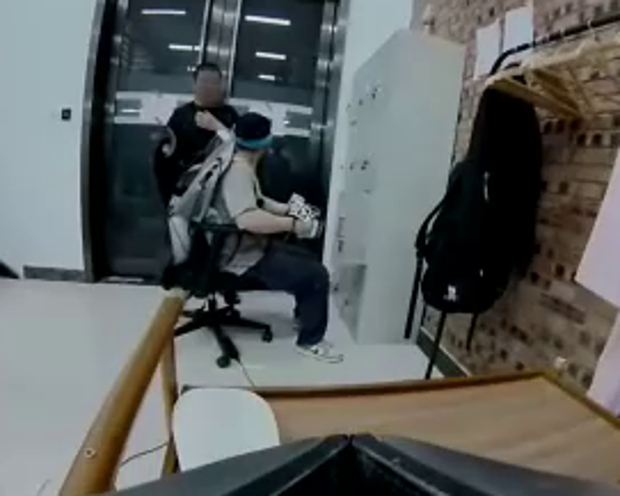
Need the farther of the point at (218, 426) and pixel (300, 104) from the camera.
pixel (300, 104)

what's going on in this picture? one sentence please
someone in a beanie sits on a wheeled office chair near some pale lockers while another person in dark clothes is by the glass doors behind them.

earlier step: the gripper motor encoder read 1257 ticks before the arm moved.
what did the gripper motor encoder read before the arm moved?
it read 1257 ticks.

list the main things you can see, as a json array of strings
["person in a beanie", "person in dark clothes", "office chair", "glass doors", "lockers", "black backpack", "clothes rack", "hangers", "brick-patterned wall", "wooden surface"]

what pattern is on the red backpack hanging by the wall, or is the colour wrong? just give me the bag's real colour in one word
black

